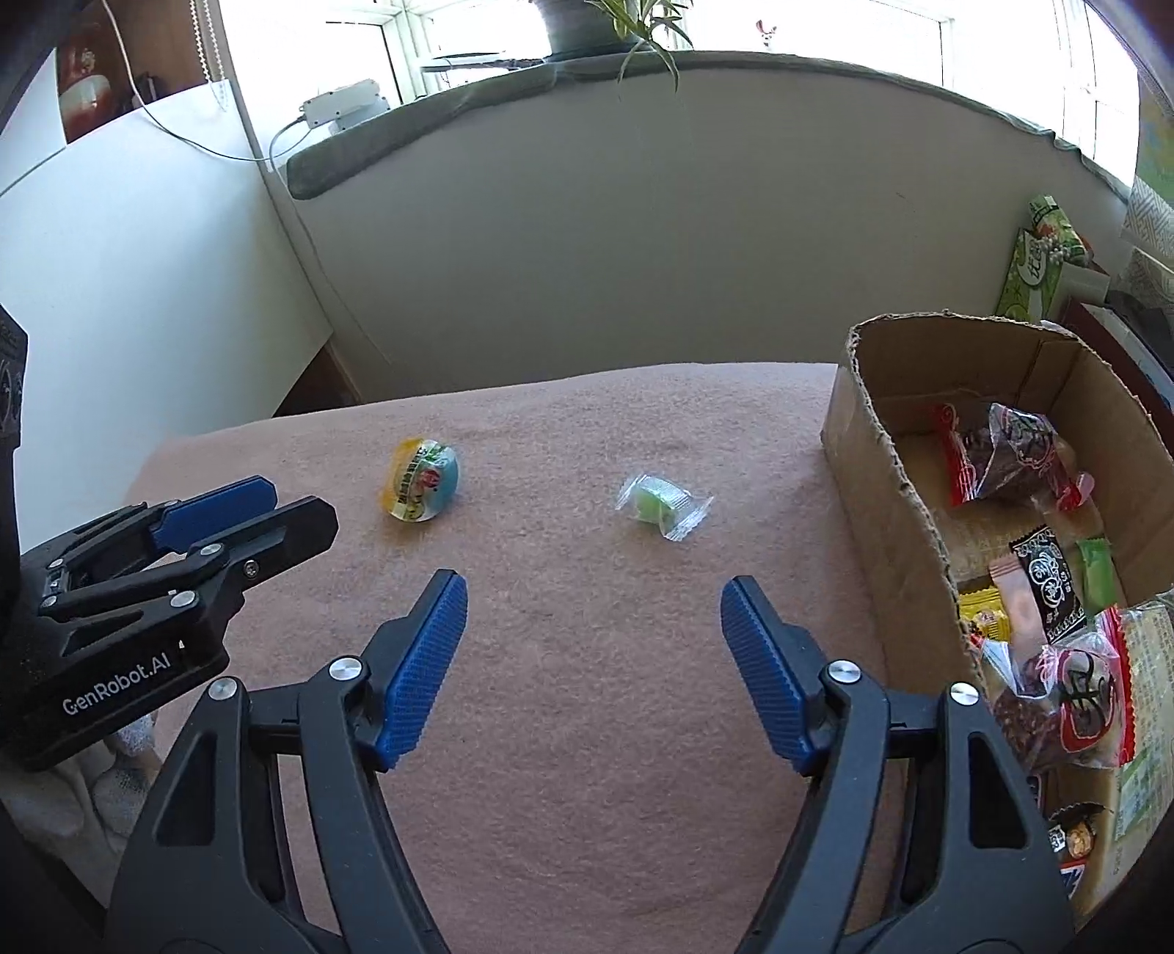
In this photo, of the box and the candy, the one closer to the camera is the box.
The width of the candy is 1.8 cm.
